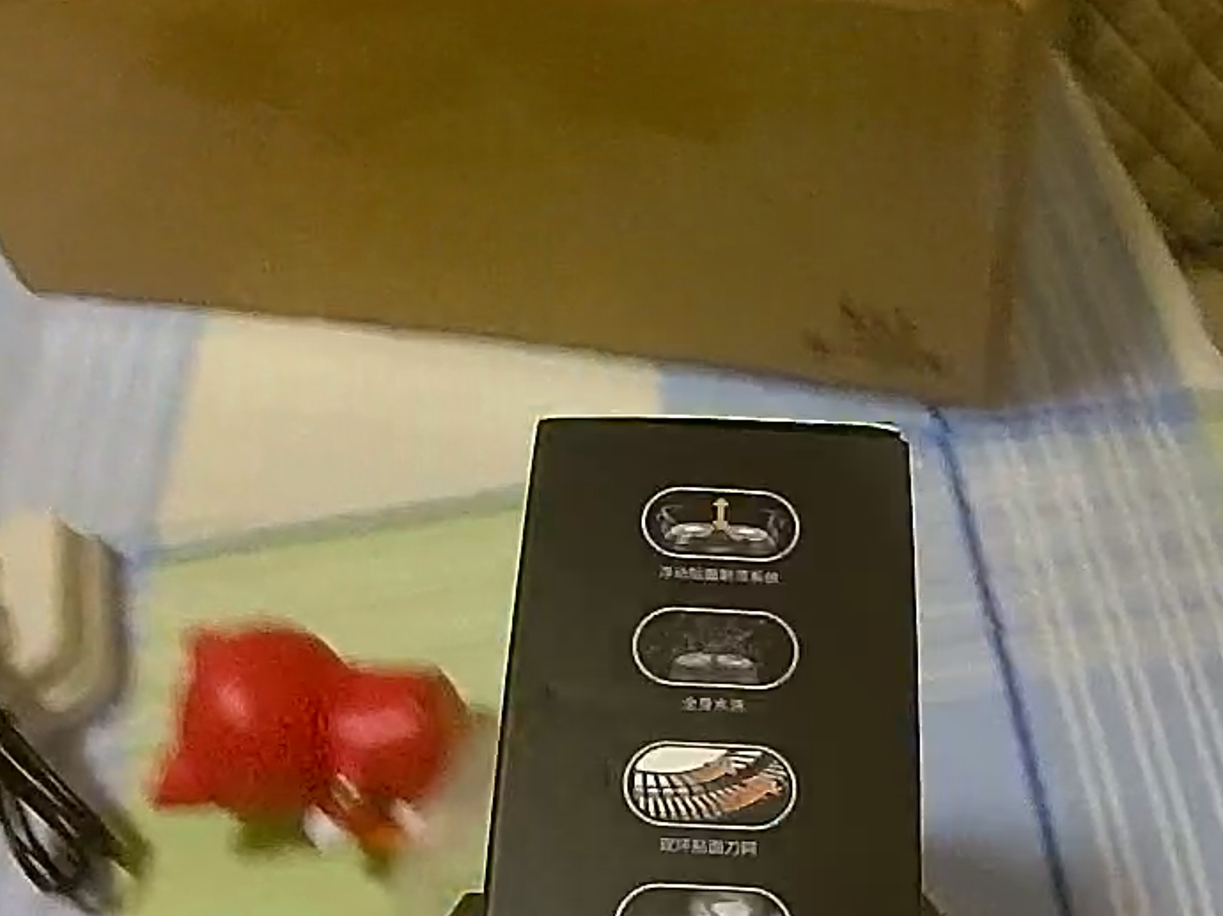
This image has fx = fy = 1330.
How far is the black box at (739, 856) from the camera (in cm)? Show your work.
Physical size ~ 3.8 cm
Endpoints: (492, 850), (919, 861)
Size in pixels = sqrt((919 - 492)**2 + (861 - 850)**2) = 427 px
Distance = focal length * physical size / size in pixels = 1330 * 3.8 / 427 = 11.8 cm
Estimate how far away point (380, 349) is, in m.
0.385
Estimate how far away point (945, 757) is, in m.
0.298
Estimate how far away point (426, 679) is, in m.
0.287
